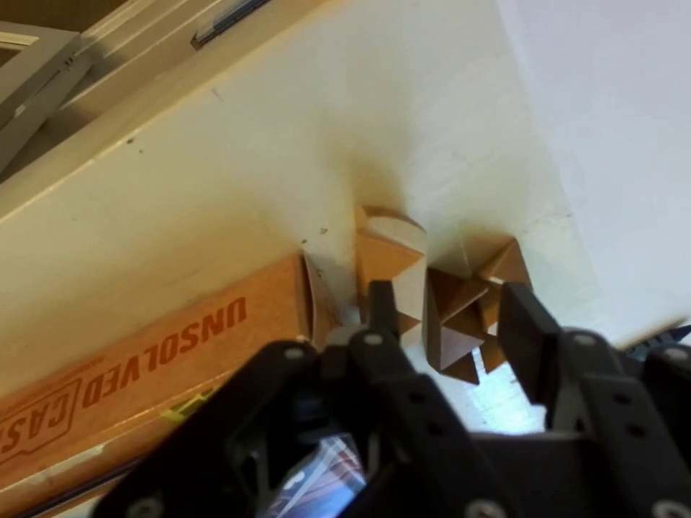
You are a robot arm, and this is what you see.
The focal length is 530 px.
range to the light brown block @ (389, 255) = 20.7 centimetres.
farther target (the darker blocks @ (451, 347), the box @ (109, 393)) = The darker blocks.
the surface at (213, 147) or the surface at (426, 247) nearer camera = The surface at (213, 147).
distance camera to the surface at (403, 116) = 19.3 centimetres.
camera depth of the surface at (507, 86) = 19.3 centimetres.
